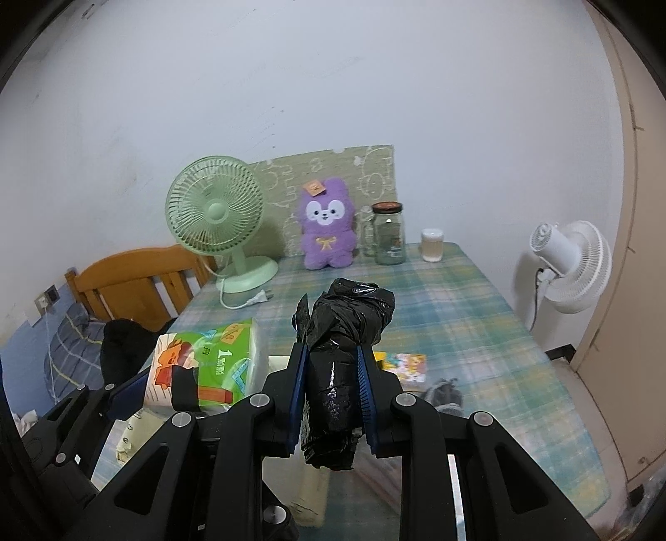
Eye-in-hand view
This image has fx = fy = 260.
Input: Which is the more faraway one, the surface at (x=392, y=271) or the plaid table at (x=467, y=316)?
Output: surface at (x=392, y=271)
Input: Camera distance of the surface at (x=482, y=140) (cm)? Leave out the unit.
Output: 54.2
Input: please estimate depth for the surface at (x=359, y=457)
I need it in cm. Leave out the unit.
Output: 23.9
Input: i need the depth for the surface at (x=296, y=108)
I need it in cm. Leave out the unit.
Output: 54.0
